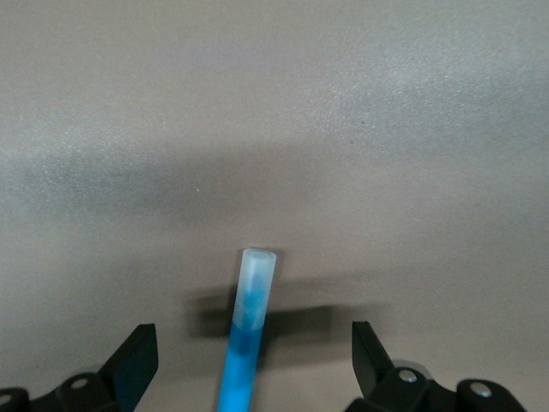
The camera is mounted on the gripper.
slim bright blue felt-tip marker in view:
yes
